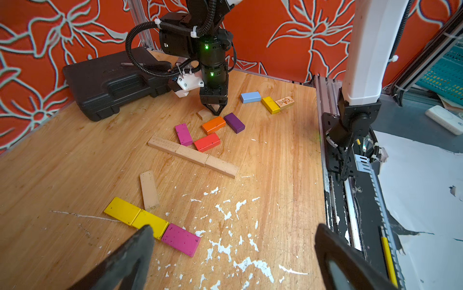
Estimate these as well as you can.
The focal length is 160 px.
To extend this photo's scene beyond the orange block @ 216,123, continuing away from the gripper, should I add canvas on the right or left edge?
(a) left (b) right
(a) left

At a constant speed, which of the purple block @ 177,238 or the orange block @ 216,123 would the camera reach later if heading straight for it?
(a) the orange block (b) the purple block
(a) the orange block

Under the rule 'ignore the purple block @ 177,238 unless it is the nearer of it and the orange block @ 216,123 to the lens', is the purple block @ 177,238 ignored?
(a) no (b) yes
(a) no

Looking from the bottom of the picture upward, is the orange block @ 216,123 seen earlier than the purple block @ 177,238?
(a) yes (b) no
(b) no

